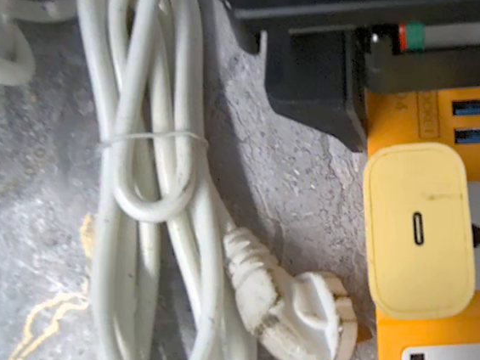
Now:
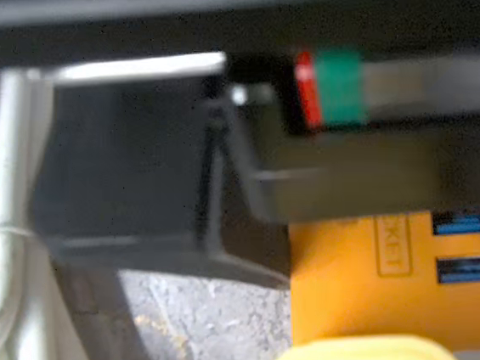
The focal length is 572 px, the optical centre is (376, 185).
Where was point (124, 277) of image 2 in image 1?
[240, 176]
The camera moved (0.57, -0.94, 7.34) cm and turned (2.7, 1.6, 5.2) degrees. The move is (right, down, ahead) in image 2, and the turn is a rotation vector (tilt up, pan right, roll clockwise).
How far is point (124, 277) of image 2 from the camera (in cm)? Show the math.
Same point in image 1: (240, 176)
Lens distortion: small, but non-square pixels can throw off triangulation
Depth by eye ~ 14.3 cm
